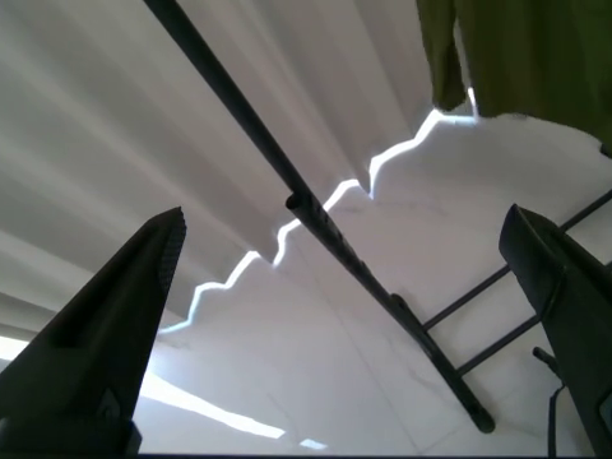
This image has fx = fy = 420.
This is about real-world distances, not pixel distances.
### What's the as-the-crow-flies distance from point (221, 399) to point (448, 198)?
Around 94.2 cm.

### How far is point (221, 399) from where the picture was taken?
Around 128.6 cm.

### What is the true 3D distance from point (228, 413) to point (576, 175)?
Around 121.4 cm.

### Depth estimate for point (277, 41), please.
Around 105.2 cm.

### Estimate the distance between the camera and point (576, 175).
Around 112.8 cm.

### Could you estimate how far point (458, 356) is from the camera?
Around 103.9 cm.

### Length of the straight line joining point (277, 41) and point (153, 112)?
Around 36.1 cm.

